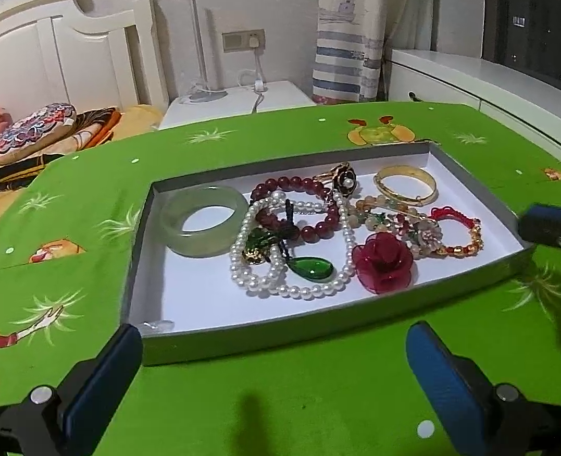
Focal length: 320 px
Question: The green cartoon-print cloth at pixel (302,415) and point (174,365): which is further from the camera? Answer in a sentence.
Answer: Point (174,365) is the farther one.

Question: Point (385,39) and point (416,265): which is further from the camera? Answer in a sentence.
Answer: Point (385,39) is the farther one.

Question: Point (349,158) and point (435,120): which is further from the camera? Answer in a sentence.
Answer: Point (435,120) is the farther one.

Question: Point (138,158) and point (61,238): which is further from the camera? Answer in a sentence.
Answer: Point (138,158) is the farther one.

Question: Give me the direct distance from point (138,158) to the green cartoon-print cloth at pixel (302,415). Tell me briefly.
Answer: 0.384 m or so.

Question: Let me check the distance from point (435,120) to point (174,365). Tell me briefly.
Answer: Best guess: 0.497 m.

